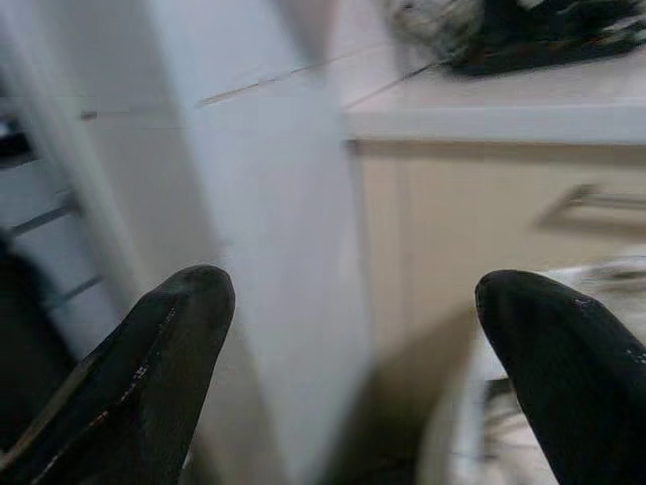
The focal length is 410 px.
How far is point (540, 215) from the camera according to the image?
1.407 ft

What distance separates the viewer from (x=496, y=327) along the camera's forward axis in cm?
9.5

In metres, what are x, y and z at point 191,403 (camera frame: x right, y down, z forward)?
(-0.026, 0.031, 0.078)

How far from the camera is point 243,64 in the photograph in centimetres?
30.1

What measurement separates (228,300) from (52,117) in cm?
32.4

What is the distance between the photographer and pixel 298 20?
0.35 m

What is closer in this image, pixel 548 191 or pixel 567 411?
pixel 567 411

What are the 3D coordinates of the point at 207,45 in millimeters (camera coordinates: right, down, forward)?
(-79, -130, 270)

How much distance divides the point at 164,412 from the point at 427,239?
47.3 cm

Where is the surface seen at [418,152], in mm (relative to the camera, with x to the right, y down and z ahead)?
(103, -101, 462)

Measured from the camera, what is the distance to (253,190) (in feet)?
1.08

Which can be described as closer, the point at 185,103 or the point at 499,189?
the point at 185,103

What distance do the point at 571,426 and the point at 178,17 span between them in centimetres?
27.9

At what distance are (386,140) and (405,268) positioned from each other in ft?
0.57

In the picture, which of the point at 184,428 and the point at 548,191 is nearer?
the point at 184,428

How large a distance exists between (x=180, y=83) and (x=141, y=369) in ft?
0.78

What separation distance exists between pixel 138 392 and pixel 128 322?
15mm

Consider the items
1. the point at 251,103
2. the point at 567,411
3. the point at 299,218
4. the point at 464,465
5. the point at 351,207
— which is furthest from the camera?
the point at 351,207

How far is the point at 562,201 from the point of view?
0.41 metres

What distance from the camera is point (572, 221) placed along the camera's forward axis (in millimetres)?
415

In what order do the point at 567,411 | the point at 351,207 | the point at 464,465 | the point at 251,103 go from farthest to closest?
1. the point at 351,207
2. the point at 251,103
3. the point at 464,465
4. the point at 567,411

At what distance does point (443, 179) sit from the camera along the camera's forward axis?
1.521 ft

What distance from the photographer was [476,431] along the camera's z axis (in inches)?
10.82
